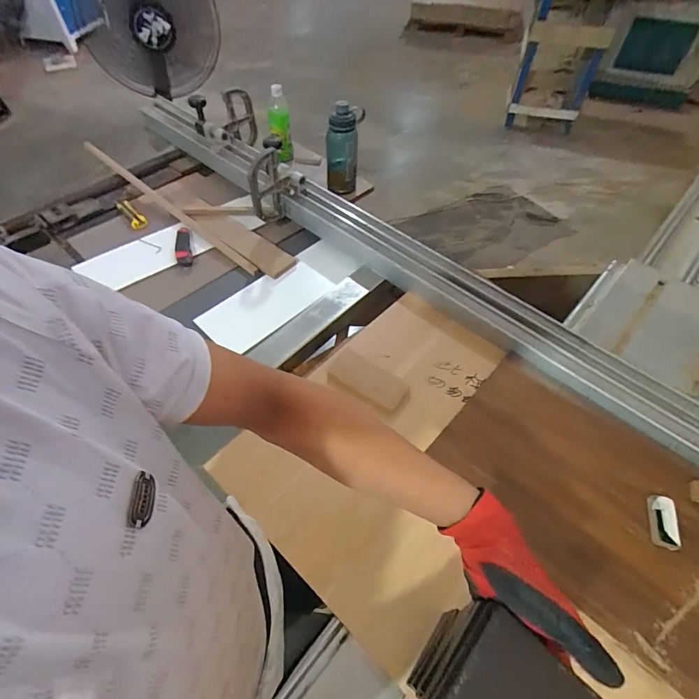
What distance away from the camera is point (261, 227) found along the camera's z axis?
106.1 centimetres

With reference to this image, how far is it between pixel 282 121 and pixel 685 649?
55.16 inches

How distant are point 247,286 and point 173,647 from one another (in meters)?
0.775

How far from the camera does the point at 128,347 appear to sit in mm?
259

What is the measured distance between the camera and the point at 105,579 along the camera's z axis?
20.7cm

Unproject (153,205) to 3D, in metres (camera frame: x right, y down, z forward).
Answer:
(-0.553, -0.405, 1.125)

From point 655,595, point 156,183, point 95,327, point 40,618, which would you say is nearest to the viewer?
point 40,618

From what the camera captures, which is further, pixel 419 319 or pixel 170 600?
pixel 419 319

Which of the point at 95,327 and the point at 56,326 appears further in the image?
the point at 95,327

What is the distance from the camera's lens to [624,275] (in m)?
0.893

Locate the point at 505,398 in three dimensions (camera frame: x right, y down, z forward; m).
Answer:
(0.275, 0.086, 0.702)

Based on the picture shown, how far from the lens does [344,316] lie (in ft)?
2.849

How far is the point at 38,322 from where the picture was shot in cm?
21.2

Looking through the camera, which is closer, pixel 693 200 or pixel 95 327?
pixel 95 327

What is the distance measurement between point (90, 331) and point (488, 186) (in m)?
2.420

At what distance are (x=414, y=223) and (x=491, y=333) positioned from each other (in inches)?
68.38

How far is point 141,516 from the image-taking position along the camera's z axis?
0.770ft

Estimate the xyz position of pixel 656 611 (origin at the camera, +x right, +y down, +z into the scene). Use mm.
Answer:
(400, 342, 519)

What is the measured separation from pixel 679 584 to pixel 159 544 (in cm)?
65.6

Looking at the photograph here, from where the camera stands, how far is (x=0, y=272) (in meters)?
0.206

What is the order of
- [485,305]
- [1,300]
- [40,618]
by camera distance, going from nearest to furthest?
[40,618]
[1,300]
[485,305]

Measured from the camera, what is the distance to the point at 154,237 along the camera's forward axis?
1.046 m

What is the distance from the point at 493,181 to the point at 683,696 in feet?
7.557
